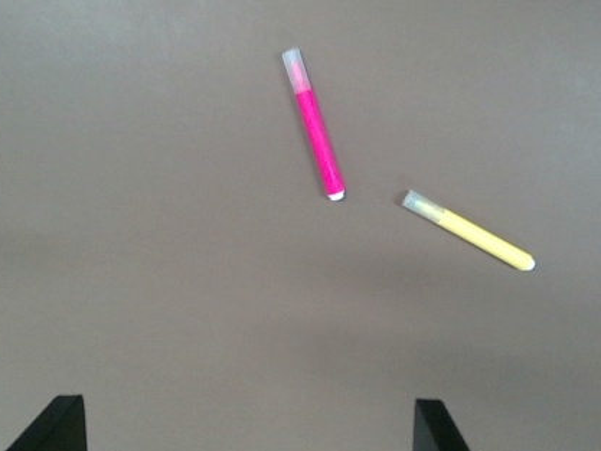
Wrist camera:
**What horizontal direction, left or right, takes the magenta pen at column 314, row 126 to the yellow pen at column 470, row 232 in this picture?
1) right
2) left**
1) right

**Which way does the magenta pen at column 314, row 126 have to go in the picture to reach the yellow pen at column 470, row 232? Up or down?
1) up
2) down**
2) down

